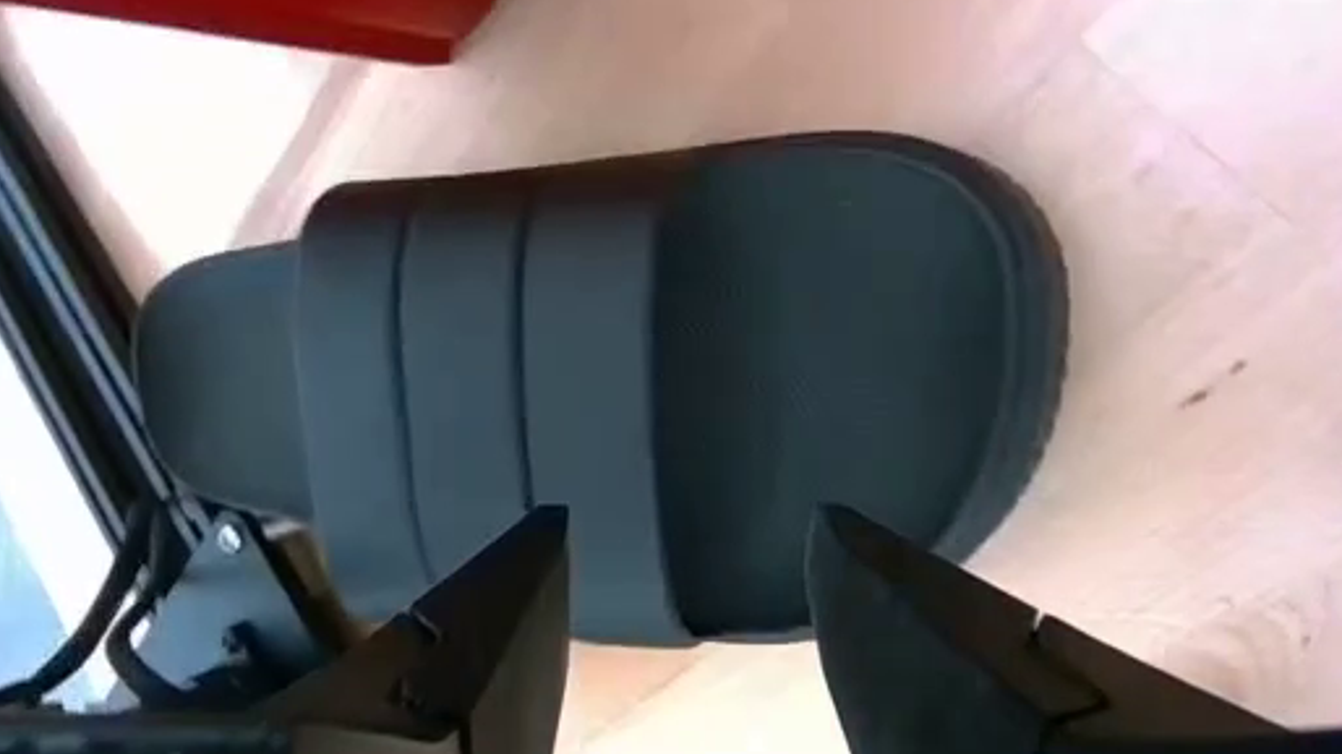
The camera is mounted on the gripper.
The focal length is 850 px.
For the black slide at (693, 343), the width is 4 in.
